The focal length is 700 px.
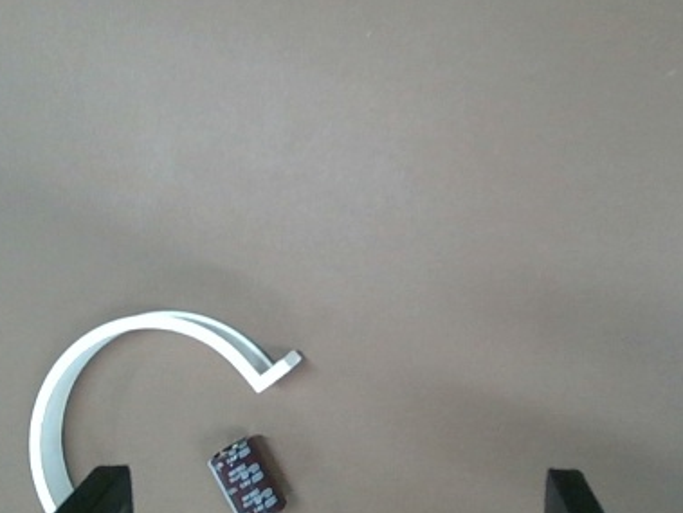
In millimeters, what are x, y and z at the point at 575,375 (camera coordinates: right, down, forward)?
(137, 70, 403)

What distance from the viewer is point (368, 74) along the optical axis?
418 millimetres

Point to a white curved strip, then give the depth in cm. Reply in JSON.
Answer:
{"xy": [78, 355], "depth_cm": 43.5}

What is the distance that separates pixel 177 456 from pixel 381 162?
0.735ft

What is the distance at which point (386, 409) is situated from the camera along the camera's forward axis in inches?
16.67

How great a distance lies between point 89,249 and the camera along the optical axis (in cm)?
45.3

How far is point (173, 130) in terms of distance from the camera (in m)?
0.44

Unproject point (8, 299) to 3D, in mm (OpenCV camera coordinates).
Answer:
(-216, 28, 465)

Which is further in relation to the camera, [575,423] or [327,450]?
[327,450]

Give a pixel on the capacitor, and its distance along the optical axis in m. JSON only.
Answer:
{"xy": [247, 483], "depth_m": 0.413}

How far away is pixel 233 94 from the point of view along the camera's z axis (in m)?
0.43

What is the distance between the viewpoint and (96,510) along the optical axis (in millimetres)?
136

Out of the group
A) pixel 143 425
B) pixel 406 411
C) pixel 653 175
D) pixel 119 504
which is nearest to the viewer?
pixel 119 504

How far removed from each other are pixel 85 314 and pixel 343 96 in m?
0.21

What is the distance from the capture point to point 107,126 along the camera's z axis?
17.65 inches

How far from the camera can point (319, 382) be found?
430 millimetres

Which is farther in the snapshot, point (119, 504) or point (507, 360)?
point (507, 360)

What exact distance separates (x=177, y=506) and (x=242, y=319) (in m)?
0.13

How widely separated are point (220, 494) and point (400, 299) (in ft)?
0.55
